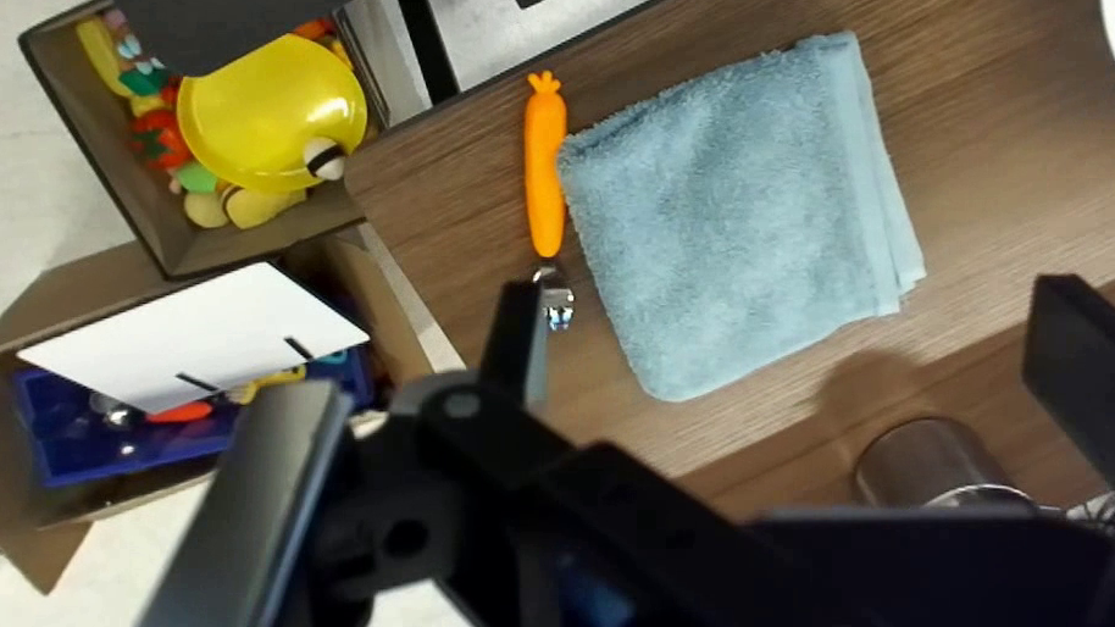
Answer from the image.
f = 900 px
the folded blue-grey cloth width, estimated: 16.4 cm
point-to-point distance the folded blue-grey cloth at [733, 221]–the fork at [545, 172]: 9.8 cm
